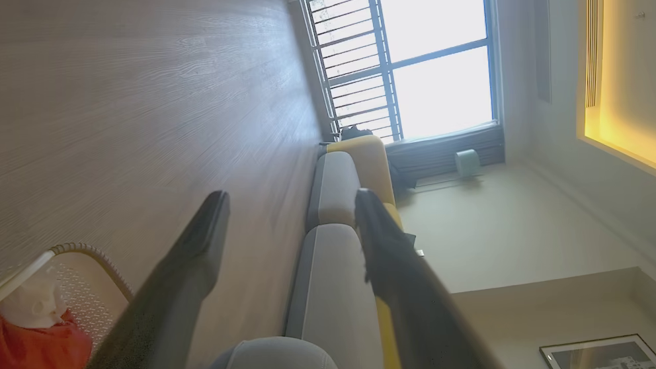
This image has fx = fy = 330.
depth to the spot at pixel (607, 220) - 2.68 meters
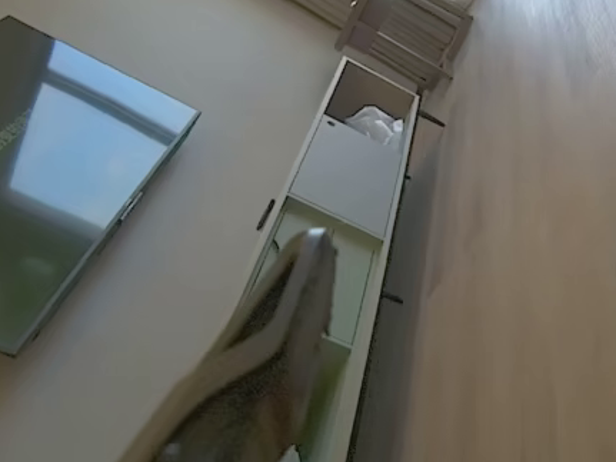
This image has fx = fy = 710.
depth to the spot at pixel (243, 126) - 2.81 meters
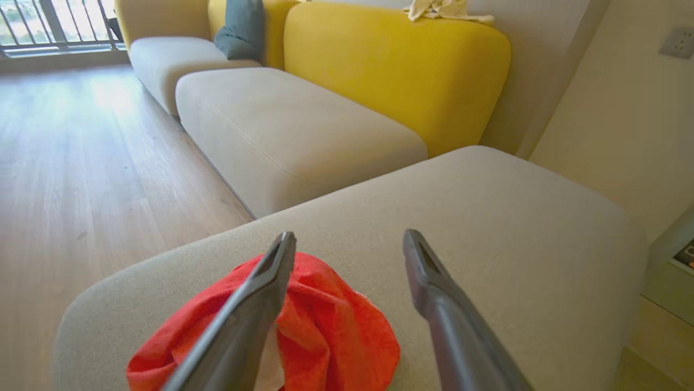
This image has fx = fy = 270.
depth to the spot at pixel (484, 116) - 0.91 meters
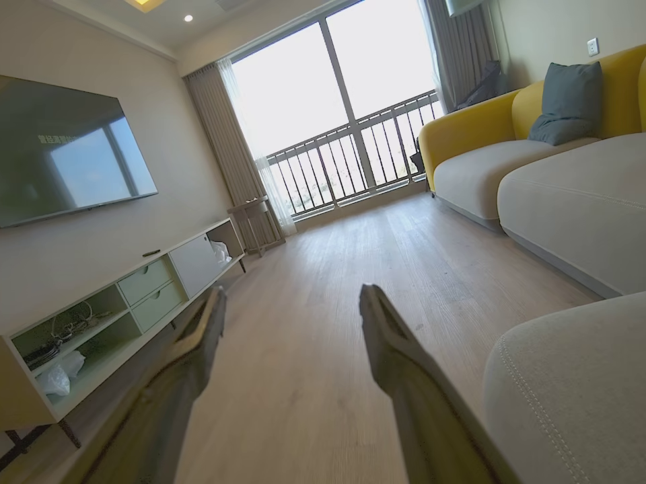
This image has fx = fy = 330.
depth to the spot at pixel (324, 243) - 2.76 meters
